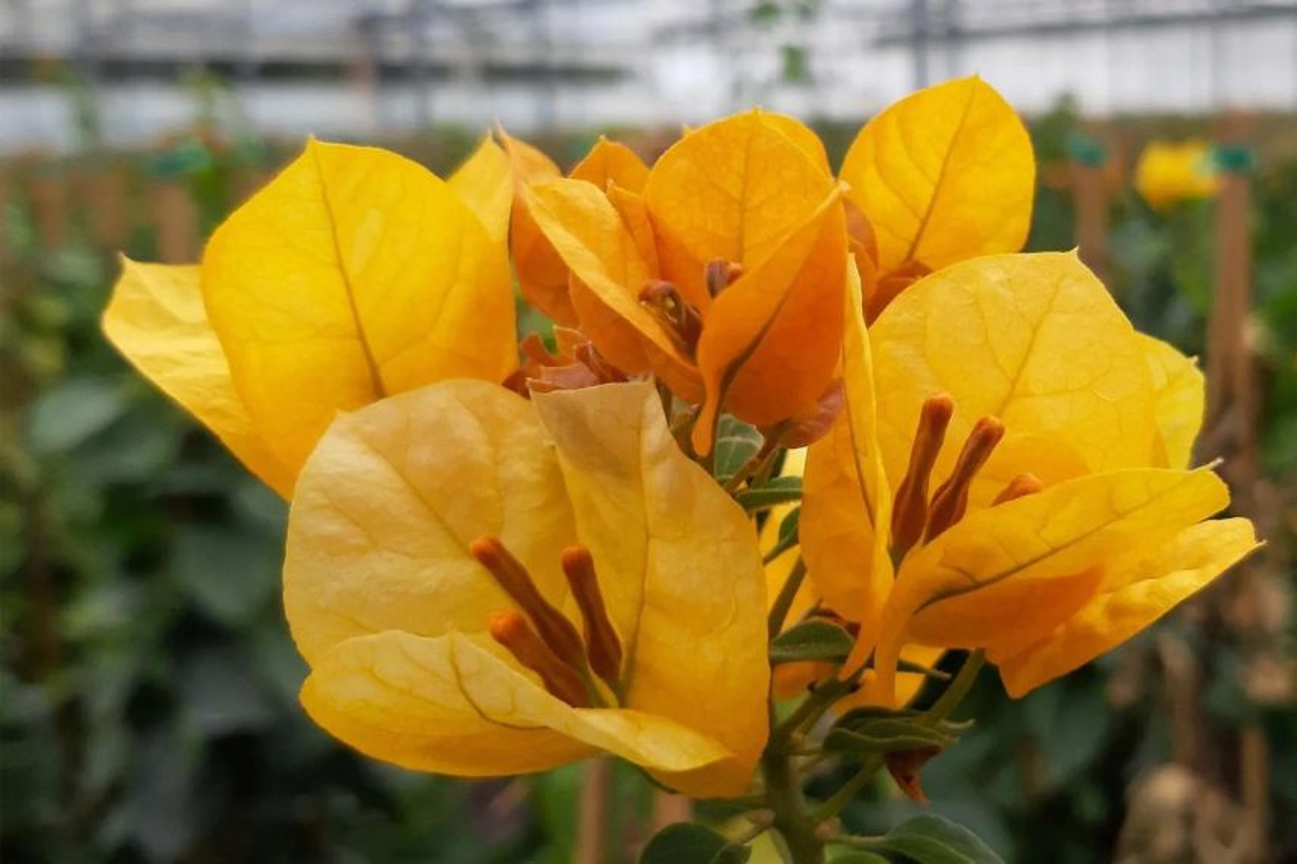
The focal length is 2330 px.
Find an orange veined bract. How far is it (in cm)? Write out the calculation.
Location: (1009, 476)
Opposite edges: (850, 663), (1146, 340)
Apparent span = sqrt((1146 - 850)^2 + (663 - 340)^2) = 438 px
Actual span ≈ 4.0 cm
Distance = focal length * actual span / apparent span = 2330 * 4.0 / 438 = 21.3 cm
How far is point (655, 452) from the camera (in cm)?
20.2
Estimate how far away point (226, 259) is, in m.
0.220
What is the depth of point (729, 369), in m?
0.211
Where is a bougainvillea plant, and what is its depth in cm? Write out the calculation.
Location: (687, 450)
Opposite edges: (114, 341), (1250, 532)
Apparent span = sqrt((1250 - 114)^2 + (532 - 341)^2) = 1152 px
Actual span ≈ 10.6 cm
Distance = focal length * actual span / apparent span = 2330 * 10.6 / 1152 = 21.4 cm
